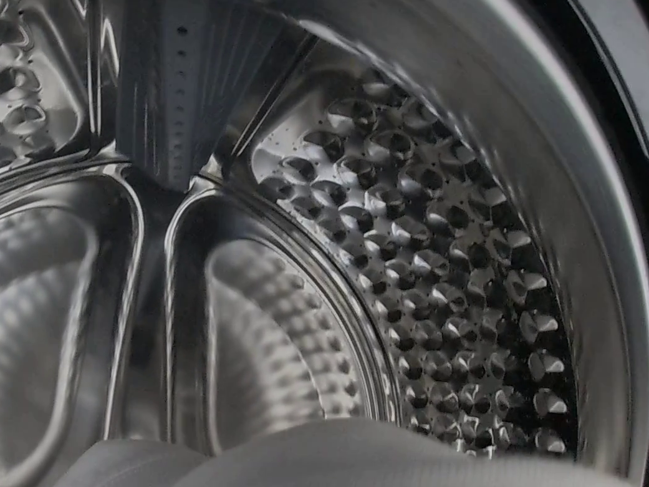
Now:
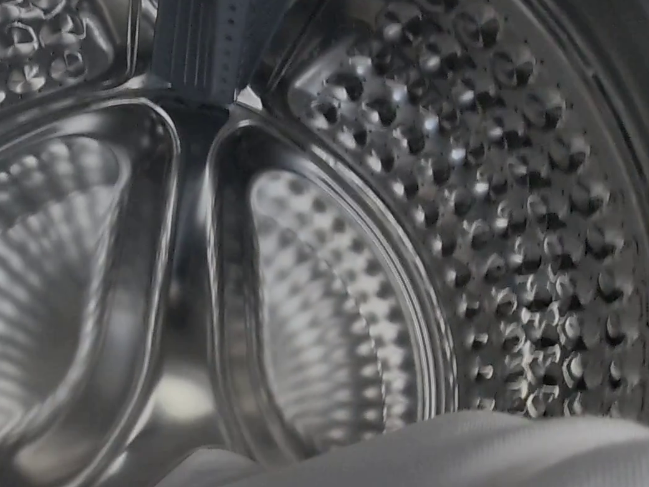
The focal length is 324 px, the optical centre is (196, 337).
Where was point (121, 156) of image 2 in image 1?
[89, 230]
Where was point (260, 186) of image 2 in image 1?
[218, 255]
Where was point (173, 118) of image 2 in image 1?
[136, 192]
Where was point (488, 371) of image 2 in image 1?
[427, 426]
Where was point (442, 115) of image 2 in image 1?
[388, 201]
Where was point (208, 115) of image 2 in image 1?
[168, 193]
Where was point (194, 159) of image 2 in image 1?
[156, 232]
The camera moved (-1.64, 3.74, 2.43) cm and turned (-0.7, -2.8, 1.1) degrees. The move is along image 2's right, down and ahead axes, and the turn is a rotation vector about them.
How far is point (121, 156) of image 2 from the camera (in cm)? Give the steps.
Match in image 1: (89, 230)
Lens distortion: too large to triangulate
Depth by eye ≈ 17.8 cm
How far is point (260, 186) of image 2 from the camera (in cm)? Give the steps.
Match in image 1: (218, 255)
Lens distortion: too large to triangulate
Depth by eye ≈ 19.5 cm
